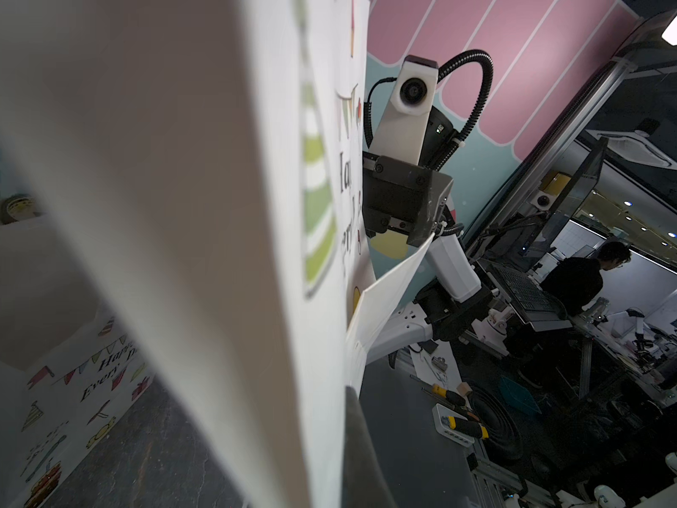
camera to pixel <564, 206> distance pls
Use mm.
536 mm
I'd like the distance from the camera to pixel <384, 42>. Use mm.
585 mm
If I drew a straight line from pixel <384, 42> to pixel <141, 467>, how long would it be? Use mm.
809 mm
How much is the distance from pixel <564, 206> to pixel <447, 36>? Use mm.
390 mm
